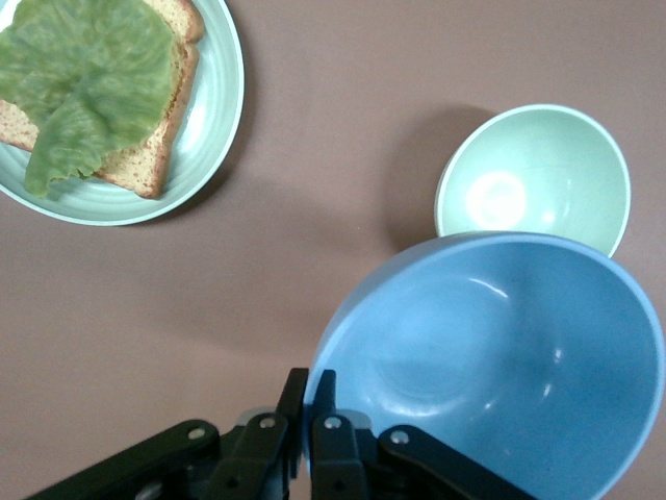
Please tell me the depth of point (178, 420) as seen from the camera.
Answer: about 33.9 cm
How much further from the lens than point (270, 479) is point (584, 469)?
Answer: about 7.2 cm
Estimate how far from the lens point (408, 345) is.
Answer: about 19.5 cm
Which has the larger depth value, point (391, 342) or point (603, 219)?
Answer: point (603, 219)
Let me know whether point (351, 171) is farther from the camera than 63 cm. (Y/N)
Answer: N
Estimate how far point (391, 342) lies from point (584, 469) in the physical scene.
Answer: about 9.3 cm
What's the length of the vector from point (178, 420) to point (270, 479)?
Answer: about 28.7 cm
